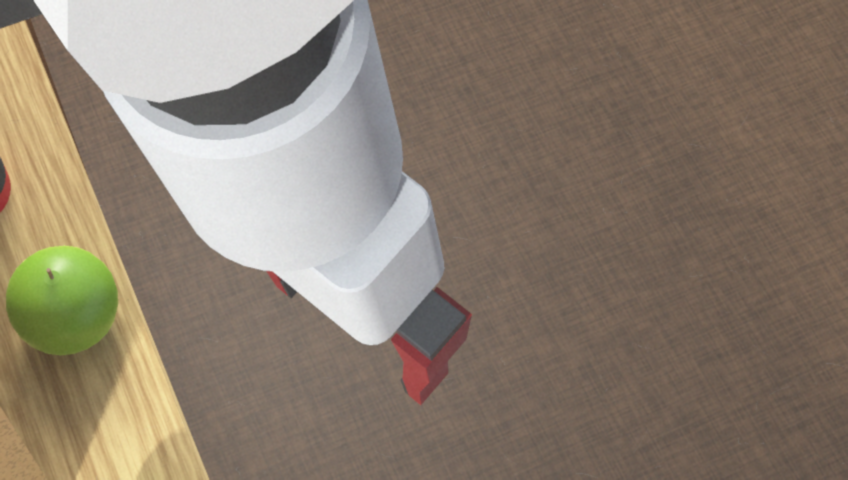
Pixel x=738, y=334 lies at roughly 180 cm from the camera.
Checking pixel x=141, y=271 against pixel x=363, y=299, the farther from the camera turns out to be pixel x=141, y=271.
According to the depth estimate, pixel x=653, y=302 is 182 cm from the camera.
